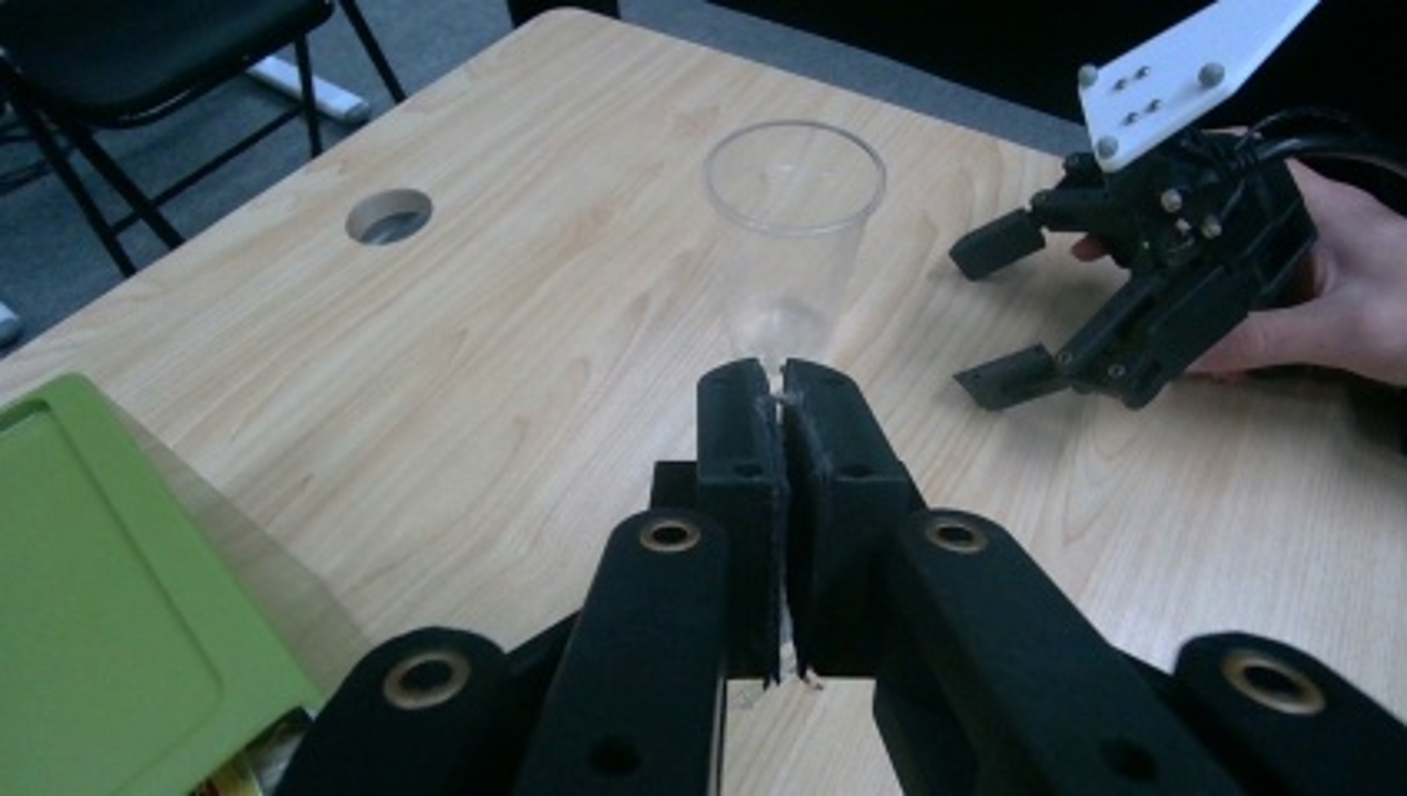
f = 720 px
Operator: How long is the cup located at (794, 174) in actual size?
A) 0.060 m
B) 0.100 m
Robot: B
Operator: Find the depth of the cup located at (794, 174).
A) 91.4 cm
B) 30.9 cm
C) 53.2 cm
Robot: B
